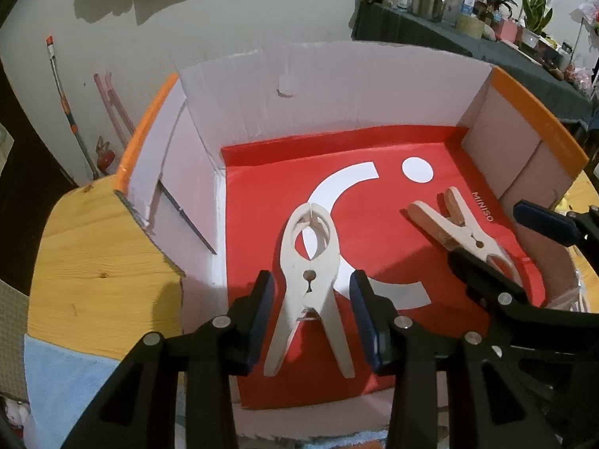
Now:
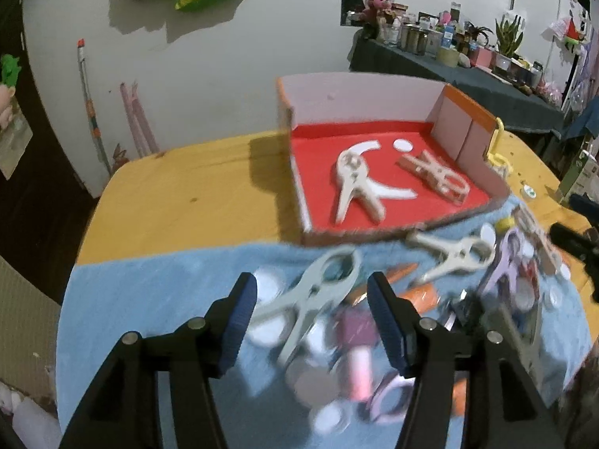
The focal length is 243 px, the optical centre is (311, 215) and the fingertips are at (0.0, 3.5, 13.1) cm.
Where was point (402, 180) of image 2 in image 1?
[410, 260]
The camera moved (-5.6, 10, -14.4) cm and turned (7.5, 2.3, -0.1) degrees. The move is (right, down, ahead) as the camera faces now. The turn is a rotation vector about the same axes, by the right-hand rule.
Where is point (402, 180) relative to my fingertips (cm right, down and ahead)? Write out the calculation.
Match in image 1: (410, 260)
Lens distortion: small
With the camera's turn undone = (410, 260) rotated by (-7.5, -2.3, 0.1) degrees = (402, 293)
Shift in y = 293 - 180 = 113 px
Pixels from centre = 293 - 215 = 78 px
Depth = (focal length · move down - pixels from centre · move ahead) / shift = (243 · 10 - 78 · (-14.4)) / 113 = (2430 - (-1123.2)) / 113 = 3553.2 / 113 = 31.4 cm
Right of the camera ≈ 12.5 cm
Down from the camera ≈ -4.8 cm
Offset = (right, down, depth) - fingertips = (12.5, -4.8, 31.4) - (0.0, 3.5, 13.1) = (12.5, -8.3, 18.3) cm
Between the fingers? no
